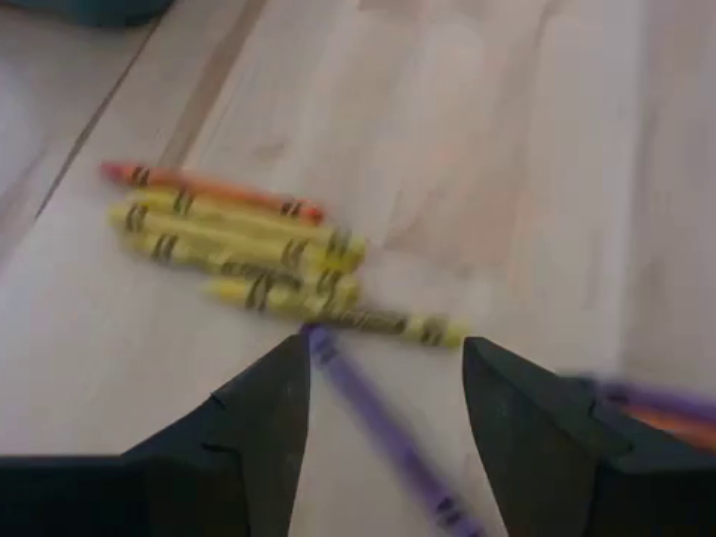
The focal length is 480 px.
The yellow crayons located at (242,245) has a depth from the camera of 6.8 in.
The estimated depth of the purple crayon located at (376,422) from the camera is 6.2 in.
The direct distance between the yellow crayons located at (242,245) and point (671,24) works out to 9.1 in.
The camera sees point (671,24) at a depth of 9.4 in.
